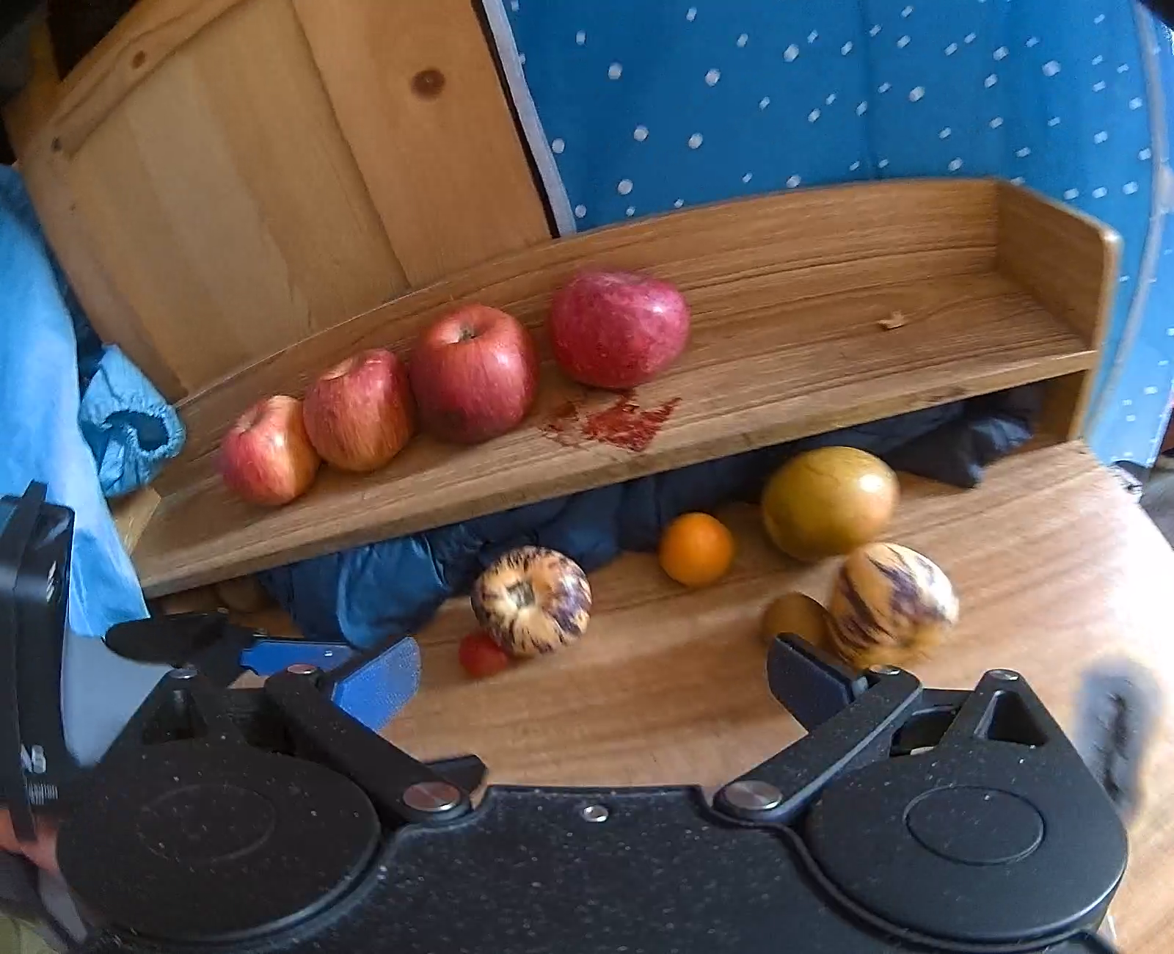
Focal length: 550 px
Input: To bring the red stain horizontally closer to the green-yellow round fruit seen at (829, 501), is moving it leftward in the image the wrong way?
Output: yes
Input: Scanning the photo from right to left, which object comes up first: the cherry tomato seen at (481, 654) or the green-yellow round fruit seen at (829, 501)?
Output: the green-yellow round fruit
